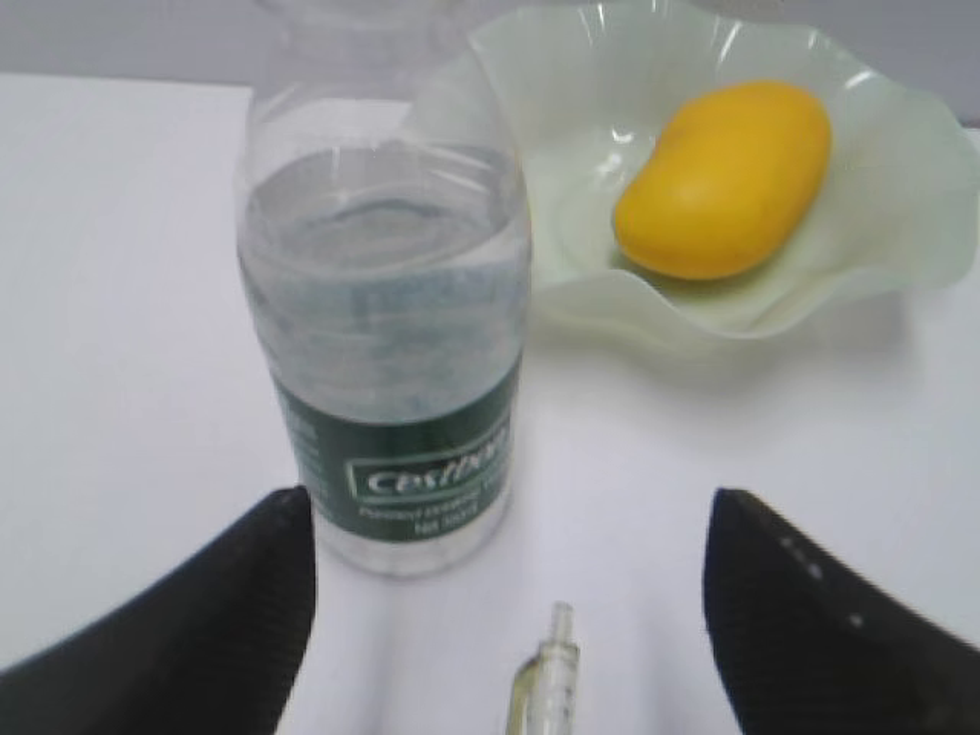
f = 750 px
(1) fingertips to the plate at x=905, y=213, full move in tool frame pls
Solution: 14.7 centimeters right; 1.7 centimeters up; 17.4 centimeters forward.
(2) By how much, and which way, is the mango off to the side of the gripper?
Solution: 7.8 centimeters right.
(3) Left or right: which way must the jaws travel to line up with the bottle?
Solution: Left.
